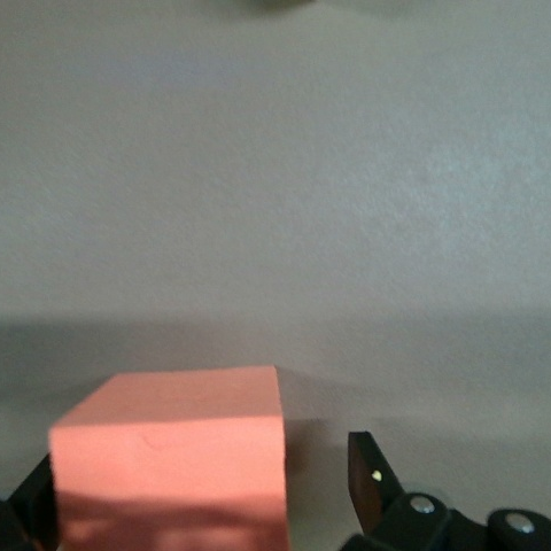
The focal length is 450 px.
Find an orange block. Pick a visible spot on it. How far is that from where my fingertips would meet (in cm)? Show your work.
Where the fingertips would meet: at (219, 439), depth: about 16.4 cm
Orange block: at (168, 462), depth: about 11.2 cm
Ahead = object depth - fingertip depth = 11.2 - 16.4 = -5.2 cm
Right of the fingertips: about -0.9 cm
Down from the fingertips: about -1.3 cm
Distance = sqrt(ahead^2 + right^2 + down^2) = sqrt((-5.2)^2 + (-0.9)^2 + (-1.3)^2) = 5.4 cm
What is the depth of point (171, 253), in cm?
17.1
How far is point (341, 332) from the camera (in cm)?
17.2
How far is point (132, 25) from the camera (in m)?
0.170
